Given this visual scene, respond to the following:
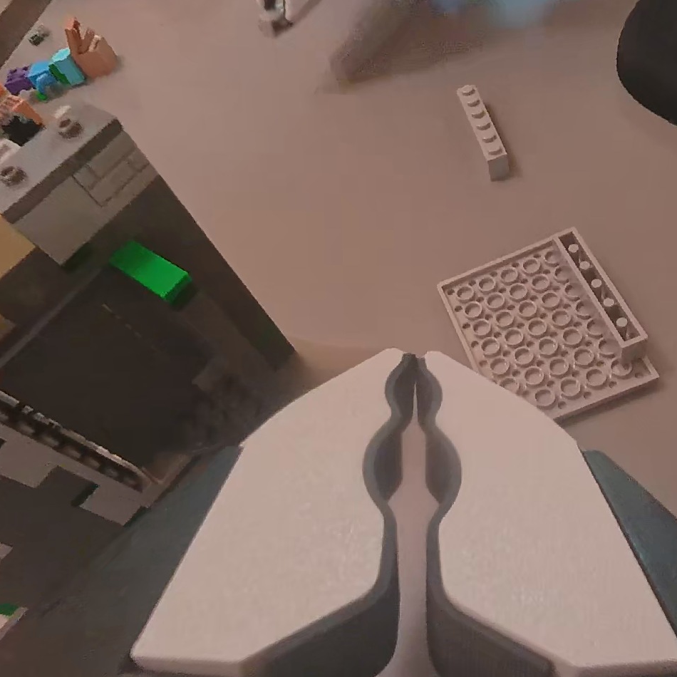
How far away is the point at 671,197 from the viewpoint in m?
0.192

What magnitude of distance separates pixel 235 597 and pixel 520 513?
0.040 metres

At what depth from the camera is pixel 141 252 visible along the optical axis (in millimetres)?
149

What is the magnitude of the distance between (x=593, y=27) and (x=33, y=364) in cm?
25.8

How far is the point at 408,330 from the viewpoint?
0.200 meters

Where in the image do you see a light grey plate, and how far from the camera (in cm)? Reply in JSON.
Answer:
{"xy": [539, 328], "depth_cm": 18.1}

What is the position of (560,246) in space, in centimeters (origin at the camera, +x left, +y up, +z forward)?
(-7.6, 2.9, 18.9)

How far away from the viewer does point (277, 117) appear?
301mm

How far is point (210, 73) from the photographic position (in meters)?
0.346

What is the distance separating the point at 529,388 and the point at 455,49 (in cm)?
18.8

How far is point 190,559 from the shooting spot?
0.248 feet

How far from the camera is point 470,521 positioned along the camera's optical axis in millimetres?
77

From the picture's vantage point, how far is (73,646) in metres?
0.065

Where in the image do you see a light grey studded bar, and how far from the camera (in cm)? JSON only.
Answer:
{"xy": [485, 130], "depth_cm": 23.1}

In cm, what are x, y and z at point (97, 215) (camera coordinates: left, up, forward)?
(5.4, 2.6, 14.7)

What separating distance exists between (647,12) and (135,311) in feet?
0.721
